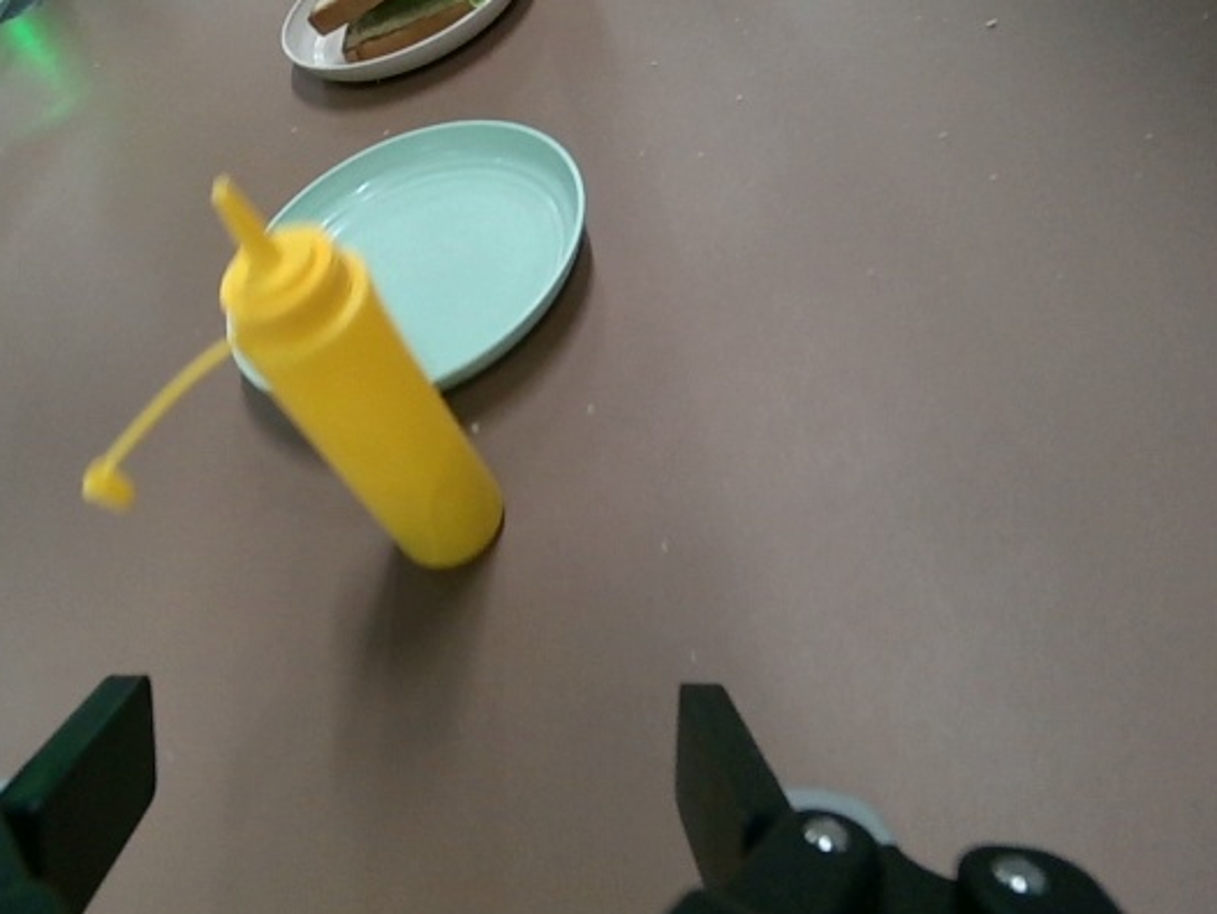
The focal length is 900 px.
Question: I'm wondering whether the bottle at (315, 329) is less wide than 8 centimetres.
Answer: Yes.

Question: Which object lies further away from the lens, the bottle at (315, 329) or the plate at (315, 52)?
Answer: plate

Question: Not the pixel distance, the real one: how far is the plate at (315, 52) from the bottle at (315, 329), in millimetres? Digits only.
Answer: 473

